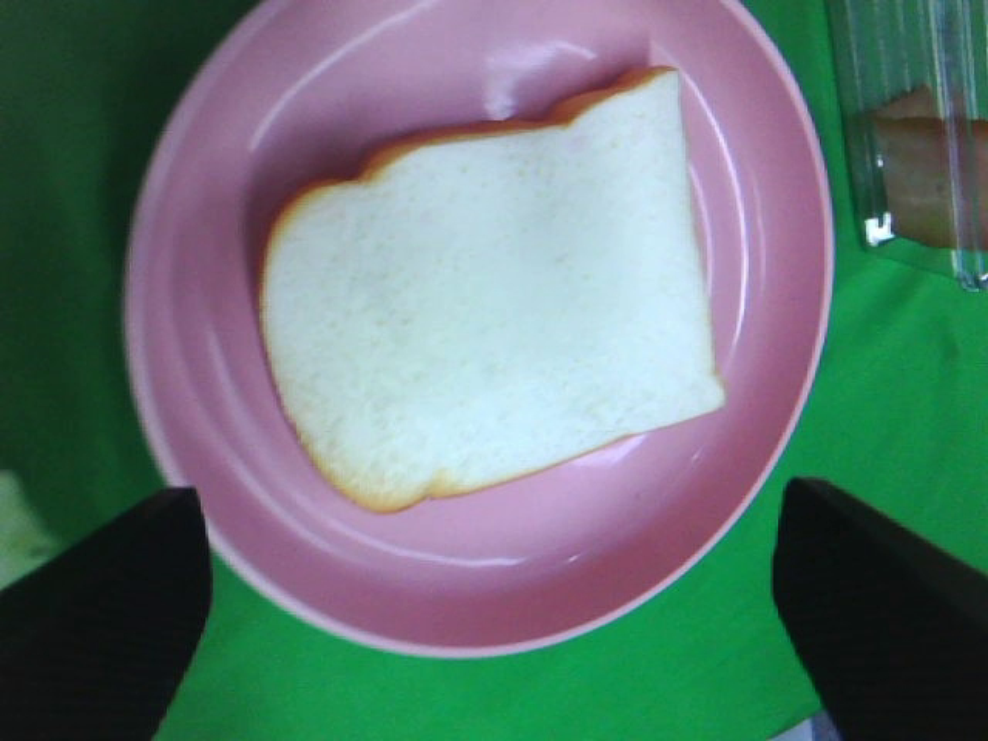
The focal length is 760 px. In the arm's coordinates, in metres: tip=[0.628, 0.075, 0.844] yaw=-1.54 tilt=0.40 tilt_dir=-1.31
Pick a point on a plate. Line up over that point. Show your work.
Plate: at (522, 564)
Where the gripper would land: (358, 371)
Offset right in the image ≈ 0.056 m
Offset up in the image ≈ -0.076 m
Image right, in the arm's axes = (cos(yaw), sin(yaw)) = (cos(-1.54), sin(-1.54)) = (0.031, -1.000)
Image up, in the arm's axes = (-sin(yaw), cos(yaw)) = (1.000, 0.031)
Move = offset right · image right + offset up · image up = 0.056 · (0.031, -1.000) + (-0.076) · (1.000, 0.031) = (-0.074, -0.058) m
New position = tip + move = (0.628, 0.075) + (-0.074, -0.058) = (0.554, 0.017) m
Distance to move = √((-0.074)² + (-0.058)²) = 0.094 m
Lined up to begin with (within 0.02 m)? 0.094 ≥ 0.02, so no
